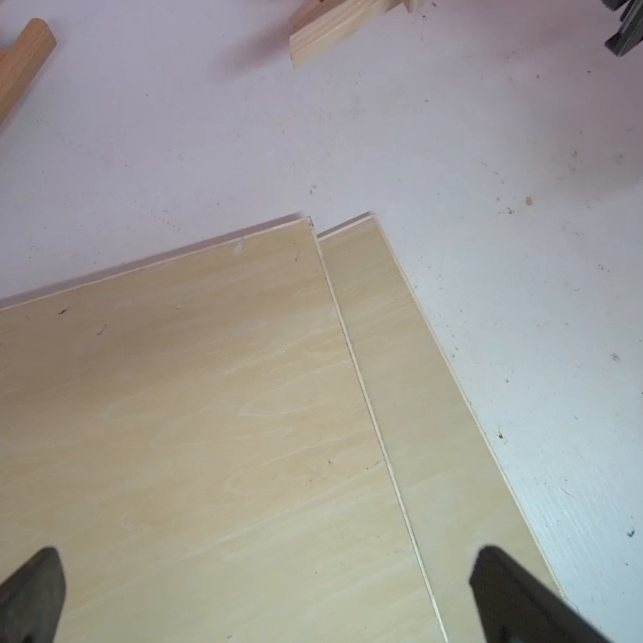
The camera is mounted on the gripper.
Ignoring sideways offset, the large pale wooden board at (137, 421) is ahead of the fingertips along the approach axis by 19 centimeters.
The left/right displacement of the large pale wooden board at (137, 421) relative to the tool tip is 9 centimeters left.
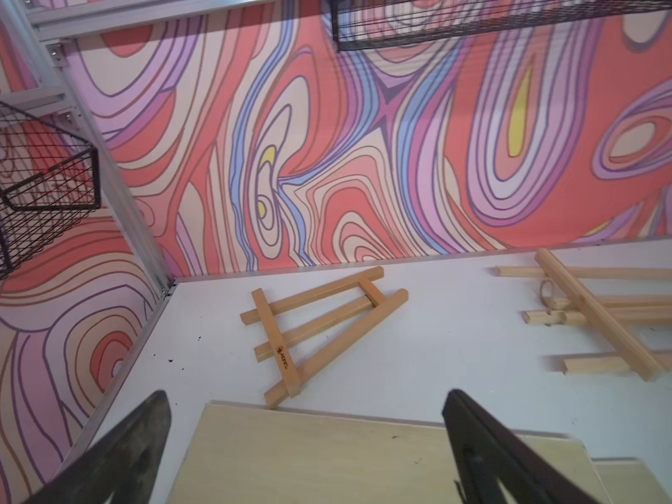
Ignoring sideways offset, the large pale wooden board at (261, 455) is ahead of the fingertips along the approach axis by 14 centimeters.
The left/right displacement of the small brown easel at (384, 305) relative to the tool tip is 13 centimeters right.
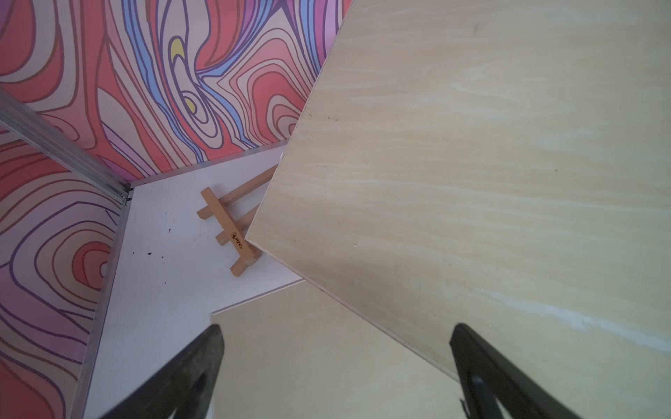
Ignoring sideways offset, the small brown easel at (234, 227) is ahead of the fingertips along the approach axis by 32 centimeters.
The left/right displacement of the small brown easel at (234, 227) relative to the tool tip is 19 centimeters left.
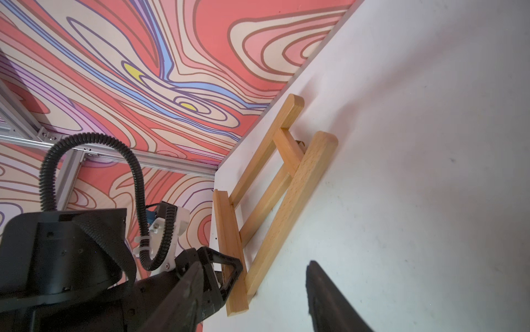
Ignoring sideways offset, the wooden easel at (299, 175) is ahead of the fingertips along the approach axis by 11 centimeters.
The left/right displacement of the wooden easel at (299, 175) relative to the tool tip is 4 centimeters right.
